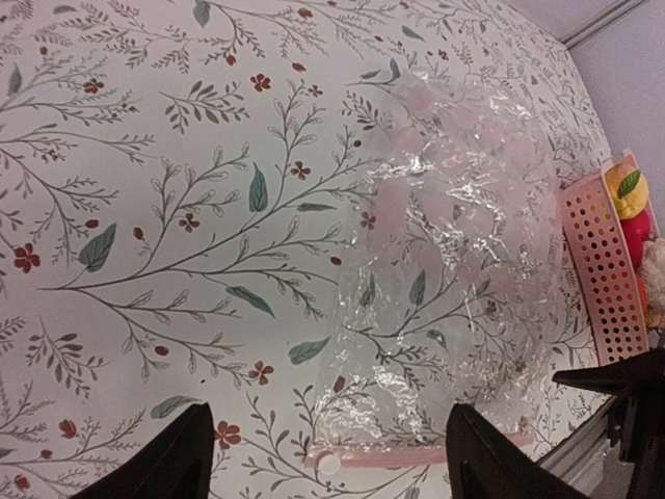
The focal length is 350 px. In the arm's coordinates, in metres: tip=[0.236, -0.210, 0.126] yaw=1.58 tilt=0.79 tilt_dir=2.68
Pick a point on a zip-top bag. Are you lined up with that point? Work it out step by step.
Zip-top bag: at (458, 240)
Spot straight below the gripper: (246, 373)
Offset right in the picture ≈ 0.181 m
Offset up in the picture ≈ 0.103 m
Picture right, in the arm's axes = (cos(yaw), sin(yaw)) = (cos(1.58), sin(1.58)) = (-0.009, 1.000)
Picture up, in the arm's axes = (-sin(yaw), cos(yaw)) = (-1.000, -0.009)
Move = offset right * picture right + offset up * picture up = 0.181 * (-0.009, 1.000) + 0.103 * (-1.000, -0.009) = (-0.105, 0.180) m
New position = tip + move = (0.236, -0.210) + (-0.105, 0.180) = (0.131, -0.030) m
Length of the move = sqrt((-0.105)^2 + 0.180^2) = 0.208 m
Lined up (within 0.02 m)? 0.208 >= 0.02, so no
